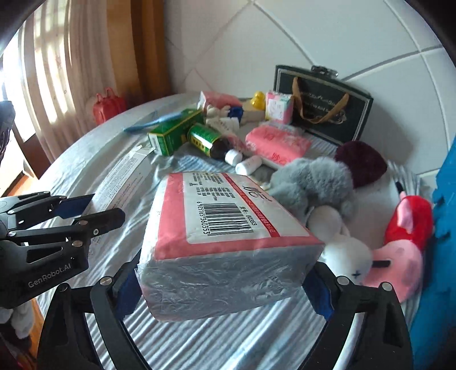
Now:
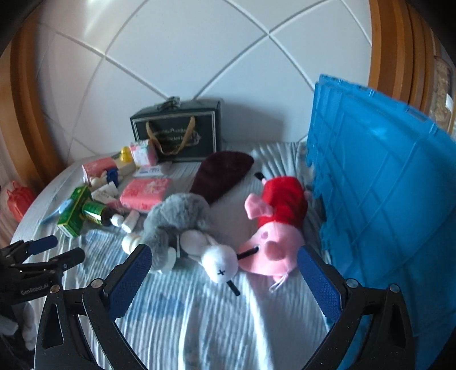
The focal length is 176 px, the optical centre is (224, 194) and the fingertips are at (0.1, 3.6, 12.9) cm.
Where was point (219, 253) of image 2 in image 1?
[359, 249]
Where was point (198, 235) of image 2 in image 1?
[338, 217]
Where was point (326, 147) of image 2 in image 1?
out of view
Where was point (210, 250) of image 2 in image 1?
[347, 242]
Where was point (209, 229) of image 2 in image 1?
[349, 217]
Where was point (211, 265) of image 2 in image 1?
[344, 260]
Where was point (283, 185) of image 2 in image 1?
[423, 208]
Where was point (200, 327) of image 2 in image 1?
[284, 331]
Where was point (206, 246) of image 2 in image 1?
[339, 235]
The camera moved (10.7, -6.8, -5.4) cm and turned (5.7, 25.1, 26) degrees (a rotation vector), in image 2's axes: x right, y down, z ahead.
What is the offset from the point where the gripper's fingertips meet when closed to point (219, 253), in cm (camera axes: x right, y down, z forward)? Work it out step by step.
Match in image 1: (359, 249)
Lens distortion: too large to triangulate
Depth by eye ~ 25.8 cm
Right of the camera ~ -0.8 cm
Down from the camera ~ 9.0 cm
Offset = (right, down, depth) - fingertips = (-0.8, 9.0, 25.8) - (0.1, 3.6, 12.9) = (-0.9, 5.4, 12.9) cm
Would closing now pinch that exact spot? no
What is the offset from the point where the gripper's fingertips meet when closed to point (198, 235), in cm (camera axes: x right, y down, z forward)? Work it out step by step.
Match in image 1: (338, 217)
Lens distortion: too large to triangulate
Depth by eye ~ 30.6 cm
Right of the camera ~ -4.7 cm
Down from the camera ~ 7.3 cm
Offset = (right, down, depth) - fingertips = (-4.7, 7.3, 30.6) - (0.1, 3.6, 12.9) = (-4.8, 3.7, 17.7) cm
Would closing now pinch that exact spot? no
